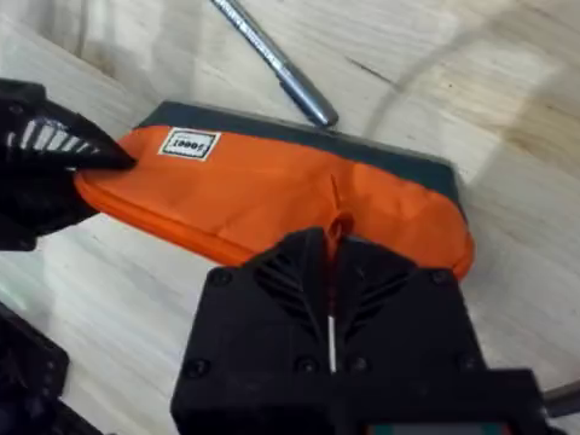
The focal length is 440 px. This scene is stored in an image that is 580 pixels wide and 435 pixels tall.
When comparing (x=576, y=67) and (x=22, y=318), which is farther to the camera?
(x=22, y=318)

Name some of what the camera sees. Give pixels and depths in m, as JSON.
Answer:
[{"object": "bag", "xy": [264, 195], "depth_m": 0.219}]

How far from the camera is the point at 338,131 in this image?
27.2 cm

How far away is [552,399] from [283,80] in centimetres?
25.6

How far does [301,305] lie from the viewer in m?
0.156

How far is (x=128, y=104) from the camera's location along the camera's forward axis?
0.338 m

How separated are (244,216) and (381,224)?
65 millimetres

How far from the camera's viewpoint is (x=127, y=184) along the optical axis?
9.84 inches

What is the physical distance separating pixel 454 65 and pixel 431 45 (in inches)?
0.67

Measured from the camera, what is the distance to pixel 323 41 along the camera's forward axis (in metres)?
0.260

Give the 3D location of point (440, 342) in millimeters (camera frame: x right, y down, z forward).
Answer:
(44, 37, 127)

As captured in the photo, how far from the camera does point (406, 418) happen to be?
98 millimetres

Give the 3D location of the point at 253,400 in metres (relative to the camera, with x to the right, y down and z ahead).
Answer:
(-0.009, 0.044, 0.107)

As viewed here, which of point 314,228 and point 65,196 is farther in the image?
point 65,196

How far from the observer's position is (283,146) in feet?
0.757

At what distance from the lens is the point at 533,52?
0.704ft

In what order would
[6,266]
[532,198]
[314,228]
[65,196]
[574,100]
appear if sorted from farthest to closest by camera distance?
[6,266], [65,196], [532,198], [574,100], [314,228]

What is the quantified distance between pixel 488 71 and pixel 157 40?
0.217m
